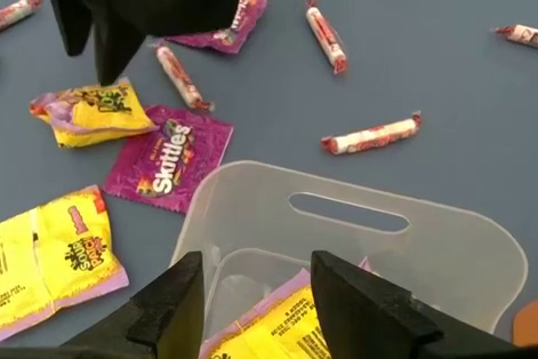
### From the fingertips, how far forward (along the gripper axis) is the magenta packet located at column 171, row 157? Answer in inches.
approx. 6.5 inches

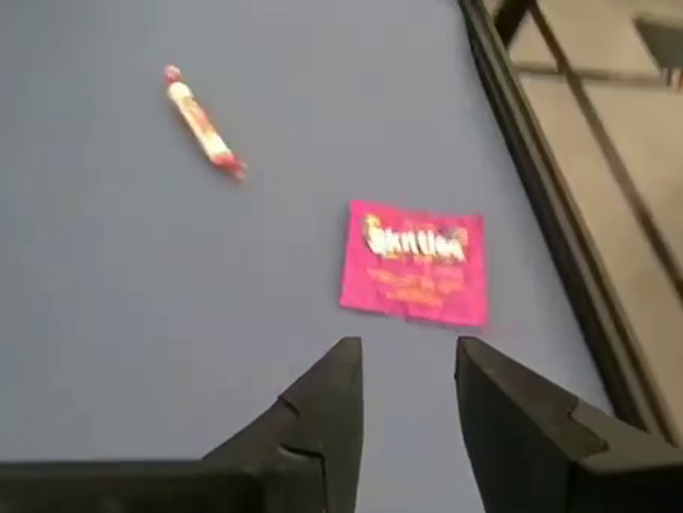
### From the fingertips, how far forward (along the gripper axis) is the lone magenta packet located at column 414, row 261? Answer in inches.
approx. 6.9 inches

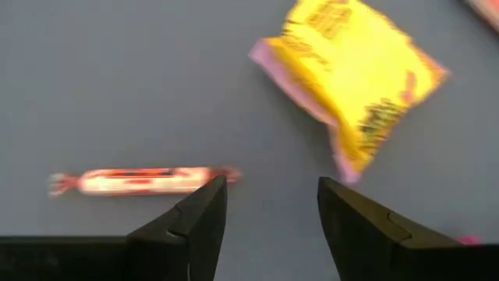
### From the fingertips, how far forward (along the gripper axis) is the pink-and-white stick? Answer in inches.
approx. 0.5 inches

